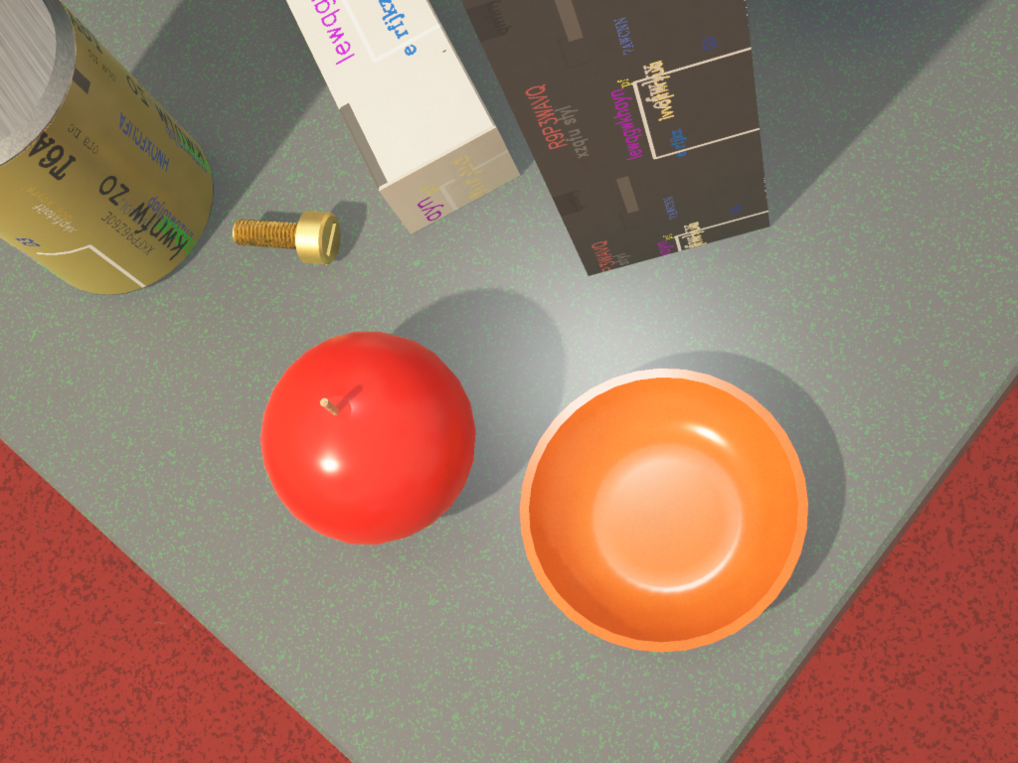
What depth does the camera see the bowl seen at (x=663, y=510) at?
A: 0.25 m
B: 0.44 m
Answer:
B
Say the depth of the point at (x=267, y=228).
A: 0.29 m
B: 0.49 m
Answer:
B
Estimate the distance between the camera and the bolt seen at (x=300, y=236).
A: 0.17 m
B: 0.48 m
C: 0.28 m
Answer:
B
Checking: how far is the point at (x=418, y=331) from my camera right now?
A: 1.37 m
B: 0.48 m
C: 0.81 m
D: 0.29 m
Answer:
B
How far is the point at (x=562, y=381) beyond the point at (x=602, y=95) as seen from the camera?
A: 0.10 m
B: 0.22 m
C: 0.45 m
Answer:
A
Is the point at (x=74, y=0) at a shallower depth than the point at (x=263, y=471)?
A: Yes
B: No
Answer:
B
